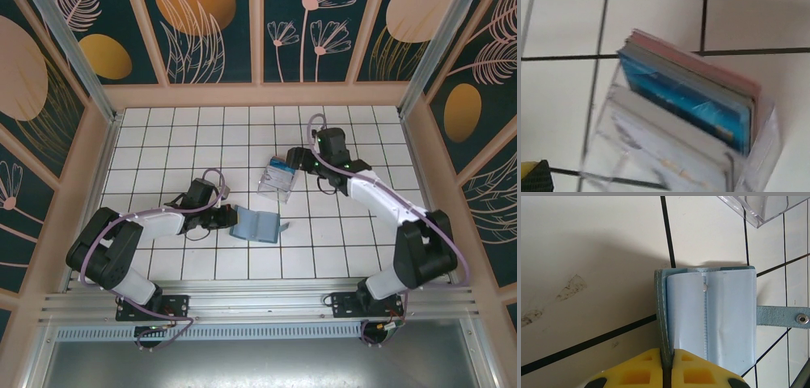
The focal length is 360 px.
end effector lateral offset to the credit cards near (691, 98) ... Right by 0.5 centimeters
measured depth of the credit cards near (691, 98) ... 19.2 centimeters
